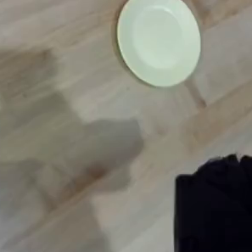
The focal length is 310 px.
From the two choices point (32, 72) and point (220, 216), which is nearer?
point (220, 216)

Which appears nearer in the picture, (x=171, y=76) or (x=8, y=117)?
(x=8, y=117)

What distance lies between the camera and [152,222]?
390mm

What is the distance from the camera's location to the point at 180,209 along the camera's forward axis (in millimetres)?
141

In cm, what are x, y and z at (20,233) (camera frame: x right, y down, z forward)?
(-10.8, 11.1, 33.1)

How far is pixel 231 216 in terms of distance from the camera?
0.435 feet

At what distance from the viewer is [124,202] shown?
37.5cm

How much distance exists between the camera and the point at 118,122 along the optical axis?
37.0 cm

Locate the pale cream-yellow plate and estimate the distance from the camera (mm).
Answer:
[158, 36], 382 mm

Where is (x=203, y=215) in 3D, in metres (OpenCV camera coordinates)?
(0.035, 0.041, 0.135)

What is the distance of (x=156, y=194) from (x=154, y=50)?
18.1cm

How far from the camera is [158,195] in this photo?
0.392 m

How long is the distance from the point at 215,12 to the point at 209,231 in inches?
14.37

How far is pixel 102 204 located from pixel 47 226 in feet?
0.206

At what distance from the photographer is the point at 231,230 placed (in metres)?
0.126

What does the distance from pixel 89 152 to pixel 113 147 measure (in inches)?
1.12

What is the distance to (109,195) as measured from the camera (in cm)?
36.7

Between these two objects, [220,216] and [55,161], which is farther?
[55,161]
